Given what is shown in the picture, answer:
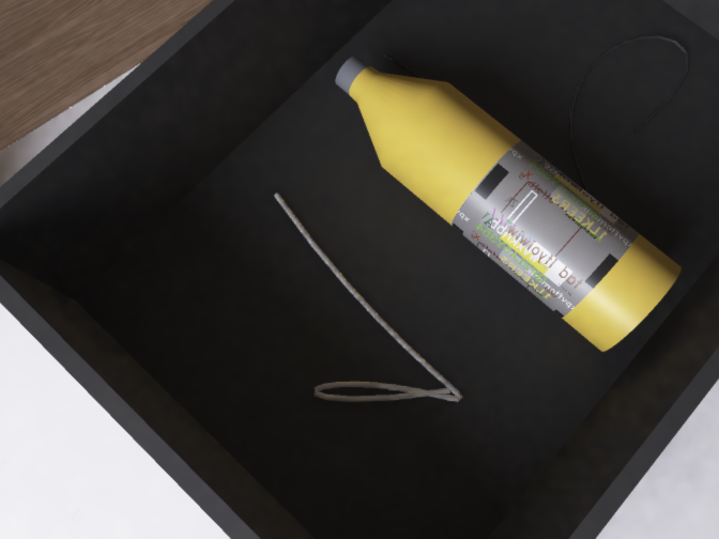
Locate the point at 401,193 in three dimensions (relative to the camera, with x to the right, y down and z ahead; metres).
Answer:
(0.037, -0.068, 0.607)

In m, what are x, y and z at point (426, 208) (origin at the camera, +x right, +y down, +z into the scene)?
(0.059, -0.054, 0.603)

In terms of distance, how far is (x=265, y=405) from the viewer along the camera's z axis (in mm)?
558

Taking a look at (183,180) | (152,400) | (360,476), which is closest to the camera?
(152,400)

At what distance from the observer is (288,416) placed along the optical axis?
556mm

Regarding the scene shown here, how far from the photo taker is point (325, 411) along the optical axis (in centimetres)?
55.7

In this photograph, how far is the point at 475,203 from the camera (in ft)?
1.721

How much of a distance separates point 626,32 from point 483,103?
0.159 m

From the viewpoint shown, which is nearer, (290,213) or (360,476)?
(360,476)

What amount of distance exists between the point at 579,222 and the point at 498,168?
2.85 inches

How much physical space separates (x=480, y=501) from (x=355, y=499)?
0.322 ft

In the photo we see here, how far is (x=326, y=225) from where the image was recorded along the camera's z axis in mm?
599

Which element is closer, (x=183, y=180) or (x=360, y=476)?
(x=360, y=476)

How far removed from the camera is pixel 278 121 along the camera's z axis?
2.055ft

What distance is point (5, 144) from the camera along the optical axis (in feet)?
4.910

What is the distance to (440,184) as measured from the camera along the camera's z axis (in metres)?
0.535

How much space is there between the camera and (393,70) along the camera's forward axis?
2.099 ft

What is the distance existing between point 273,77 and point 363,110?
83mm

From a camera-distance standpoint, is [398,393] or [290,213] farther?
[290,213]

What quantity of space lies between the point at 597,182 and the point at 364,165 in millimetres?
208

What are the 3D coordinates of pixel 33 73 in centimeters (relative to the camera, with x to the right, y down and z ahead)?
(-72.9, -43.9, 154.3)

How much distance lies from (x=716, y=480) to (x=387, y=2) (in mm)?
508

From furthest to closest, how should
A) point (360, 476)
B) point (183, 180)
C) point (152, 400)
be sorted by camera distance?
point (183, 180) → point (360, 476) → point (152, 400)
